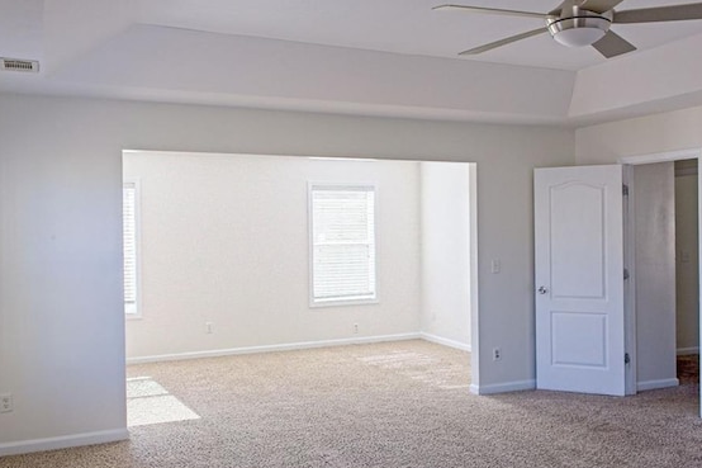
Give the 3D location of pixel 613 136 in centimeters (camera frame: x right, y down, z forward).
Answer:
(235, -87, 595)

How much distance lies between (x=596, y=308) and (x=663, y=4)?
2969 millimetres

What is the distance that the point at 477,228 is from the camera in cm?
598

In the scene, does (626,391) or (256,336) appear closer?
(626,391)

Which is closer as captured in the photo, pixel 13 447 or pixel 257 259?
pixel 13 447

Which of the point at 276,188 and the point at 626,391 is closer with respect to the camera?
the point at 626,391

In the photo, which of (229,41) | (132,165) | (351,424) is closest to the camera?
(229,41)

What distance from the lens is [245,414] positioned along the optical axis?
543 cm

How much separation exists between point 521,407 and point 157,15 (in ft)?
13.2

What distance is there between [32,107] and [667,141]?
15.8 feet

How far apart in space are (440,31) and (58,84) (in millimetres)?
2425

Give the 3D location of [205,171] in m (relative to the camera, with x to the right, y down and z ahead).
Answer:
(-1.72, -0.74, 7.96)

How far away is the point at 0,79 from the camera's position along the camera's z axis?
13.4ft

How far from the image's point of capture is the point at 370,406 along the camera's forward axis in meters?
5.61

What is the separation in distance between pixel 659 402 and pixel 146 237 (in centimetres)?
554

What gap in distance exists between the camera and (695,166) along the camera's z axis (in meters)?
7.31

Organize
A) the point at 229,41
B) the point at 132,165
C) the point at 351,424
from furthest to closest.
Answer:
the point at 132,165
the point at 351,424
the point at 229,41

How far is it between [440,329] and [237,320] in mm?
2585

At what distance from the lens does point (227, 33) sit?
417cm

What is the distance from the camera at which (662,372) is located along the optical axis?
20.2 ft

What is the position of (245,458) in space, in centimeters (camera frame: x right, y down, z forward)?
(-69, 146, 436)

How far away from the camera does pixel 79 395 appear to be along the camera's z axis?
185 inches

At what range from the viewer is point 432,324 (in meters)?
8.80
